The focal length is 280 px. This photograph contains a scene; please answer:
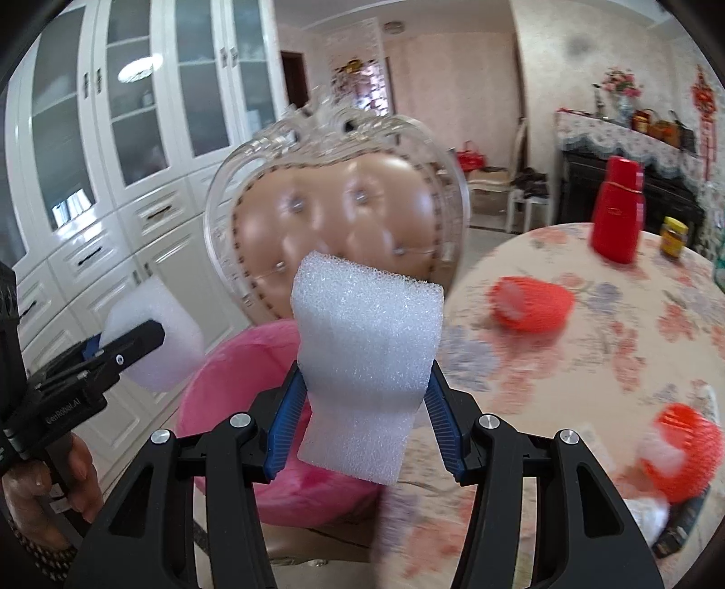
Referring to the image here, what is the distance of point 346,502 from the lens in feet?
0.62

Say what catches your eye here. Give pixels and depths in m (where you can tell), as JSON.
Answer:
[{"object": "bench", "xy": [612, 363]}, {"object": "taller foam slab", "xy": [363, 363], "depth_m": 0.092}]

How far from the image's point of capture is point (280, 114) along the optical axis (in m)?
1.40

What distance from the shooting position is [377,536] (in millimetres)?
176

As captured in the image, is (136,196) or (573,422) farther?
(136,196)

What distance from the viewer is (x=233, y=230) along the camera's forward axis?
51.0 centimetres

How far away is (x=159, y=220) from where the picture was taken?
37.52 inches

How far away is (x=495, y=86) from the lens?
8.389 feet

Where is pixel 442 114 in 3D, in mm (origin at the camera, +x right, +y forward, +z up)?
(1091, 3174, 2581)

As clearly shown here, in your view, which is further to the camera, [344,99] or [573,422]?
[344,99]

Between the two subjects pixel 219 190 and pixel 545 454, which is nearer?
pixel 545 454

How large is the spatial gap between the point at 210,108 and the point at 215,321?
3.696ft

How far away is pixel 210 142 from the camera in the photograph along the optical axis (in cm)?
107.2

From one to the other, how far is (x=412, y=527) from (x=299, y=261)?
48.0 cm

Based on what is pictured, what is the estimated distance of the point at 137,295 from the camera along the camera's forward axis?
0.15 metres

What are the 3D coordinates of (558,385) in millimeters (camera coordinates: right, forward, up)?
(226, 255, -100)

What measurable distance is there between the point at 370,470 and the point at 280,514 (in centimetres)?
12.2

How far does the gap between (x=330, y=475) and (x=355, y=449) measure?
0.09 metres
